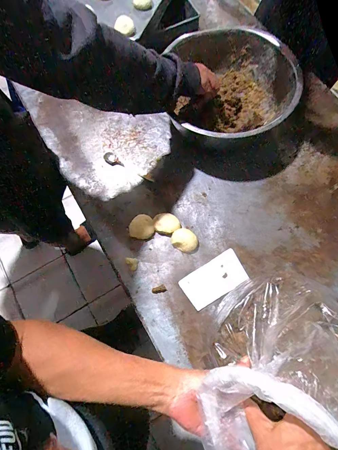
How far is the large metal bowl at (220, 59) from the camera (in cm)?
68.8
